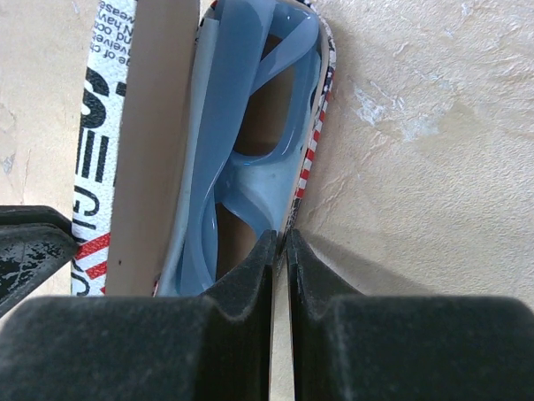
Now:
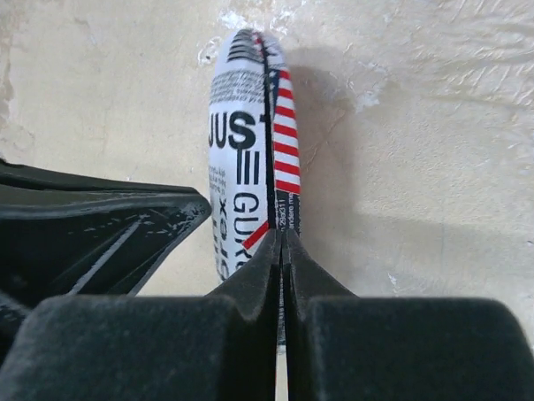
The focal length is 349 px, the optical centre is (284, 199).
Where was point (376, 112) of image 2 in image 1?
[432, 145]
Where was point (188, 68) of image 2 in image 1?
hidden
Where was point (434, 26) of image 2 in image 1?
out of view
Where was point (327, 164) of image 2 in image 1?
[356, 204]
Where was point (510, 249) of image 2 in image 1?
out of view
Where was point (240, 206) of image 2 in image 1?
hidden
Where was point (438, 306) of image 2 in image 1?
on the gripper
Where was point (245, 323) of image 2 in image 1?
on the gripper
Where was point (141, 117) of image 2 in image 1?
hidden
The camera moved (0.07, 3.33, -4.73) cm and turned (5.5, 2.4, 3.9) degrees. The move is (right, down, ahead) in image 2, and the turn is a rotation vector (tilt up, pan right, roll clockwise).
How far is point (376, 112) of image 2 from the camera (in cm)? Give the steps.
Same point in image 1: (432, 145)
Lens distortion: small
Without the rotation = (432, 145) rotated by (-5.5, -2.4, -3.9) degrees = (411, 170)
Parallax in y = 170 - 112 = 58 px
Pixels from centre = 170 - 199 = -29 px
Depth = (focal length * move down - pixels from centre * move ahead) / parallax = (349 * 3.33 - (-29) * (-4.73)) / 58 = (1162.17 - 137.17) / 58 = 1025 / 58 = 17.7 cm
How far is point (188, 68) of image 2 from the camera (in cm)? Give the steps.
Same point in image 1: hidden, so can't triangulate
Depth: about 22.6 cm
